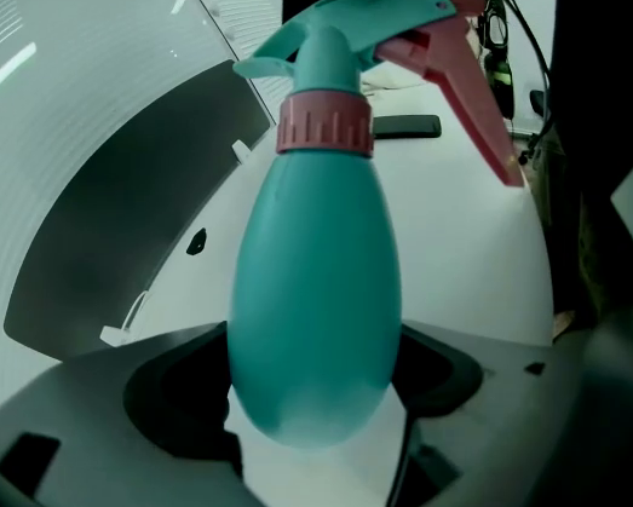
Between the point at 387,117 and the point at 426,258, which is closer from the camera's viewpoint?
the point at 426,258

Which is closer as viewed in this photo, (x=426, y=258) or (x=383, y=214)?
(x=383, y=214)

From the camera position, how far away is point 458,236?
159 millimetres

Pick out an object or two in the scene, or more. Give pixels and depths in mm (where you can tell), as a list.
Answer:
- teal bottle (316, 288): 58 mm
- pink collar (324, 124): 54 mm
- pink trigger (467, 82)

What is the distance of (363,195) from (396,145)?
0.271m

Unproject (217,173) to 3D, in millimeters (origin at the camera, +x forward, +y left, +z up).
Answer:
(388, 246, 194)

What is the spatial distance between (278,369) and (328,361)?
0.72 inches

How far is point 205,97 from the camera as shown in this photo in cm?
29.2

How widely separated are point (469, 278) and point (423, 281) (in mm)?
43

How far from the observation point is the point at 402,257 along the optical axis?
173 mm

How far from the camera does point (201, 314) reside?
8.82 inches

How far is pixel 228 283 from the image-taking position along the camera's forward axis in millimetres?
236

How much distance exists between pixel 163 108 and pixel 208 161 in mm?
156

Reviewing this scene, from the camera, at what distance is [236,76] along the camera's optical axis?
0.334 meters

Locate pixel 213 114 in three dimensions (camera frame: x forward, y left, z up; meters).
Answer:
(0.326, 0.247, 0.330)

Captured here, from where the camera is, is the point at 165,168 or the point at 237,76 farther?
the point at 237,76

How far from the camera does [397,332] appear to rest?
0.237 ft

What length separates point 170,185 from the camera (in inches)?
11.77
